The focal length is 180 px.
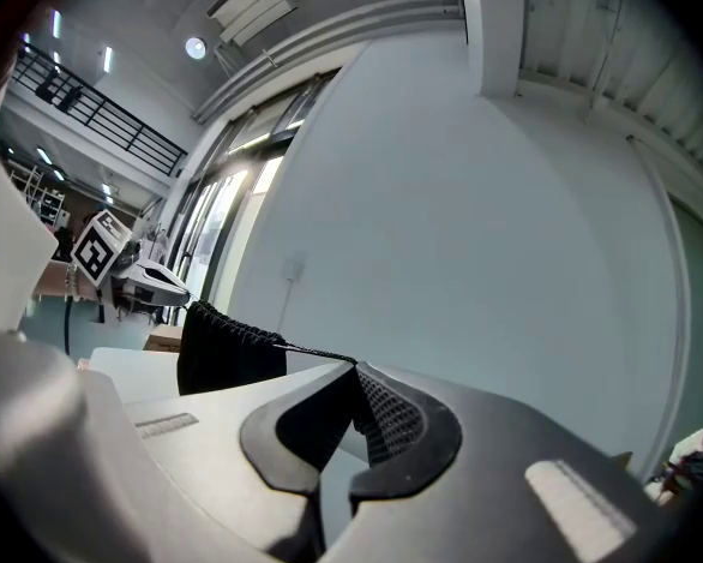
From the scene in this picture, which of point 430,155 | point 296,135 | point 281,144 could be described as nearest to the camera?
point 430,155

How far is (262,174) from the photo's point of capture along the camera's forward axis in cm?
171.5

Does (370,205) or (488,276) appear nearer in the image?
(488,276)

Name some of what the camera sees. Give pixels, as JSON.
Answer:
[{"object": "bag", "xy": [221, 346]}]

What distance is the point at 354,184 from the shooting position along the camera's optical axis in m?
0.75

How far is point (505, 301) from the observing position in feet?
1.48

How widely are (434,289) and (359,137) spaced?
871 millimetres

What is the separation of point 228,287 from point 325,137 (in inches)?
57.46

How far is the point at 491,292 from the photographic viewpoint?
1.559 ft

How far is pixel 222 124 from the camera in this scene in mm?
3027

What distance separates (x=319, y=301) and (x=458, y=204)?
2.081ft

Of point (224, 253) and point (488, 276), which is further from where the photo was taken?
point (224, 253)

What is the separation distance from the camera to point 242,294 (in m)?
0.87

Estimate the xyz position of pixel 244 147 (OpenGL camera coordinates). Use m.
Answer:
(-1.514, 1.862, -1.934)

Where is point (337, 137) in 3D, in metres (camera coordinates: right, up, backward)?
(-0.082, 0.830, -0.868)

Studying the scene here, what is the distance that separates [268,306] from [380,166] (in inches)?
32.32

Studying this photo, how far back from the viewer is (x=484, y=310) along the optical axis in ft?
1.56

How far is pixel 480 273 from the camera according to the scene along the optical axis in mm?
498
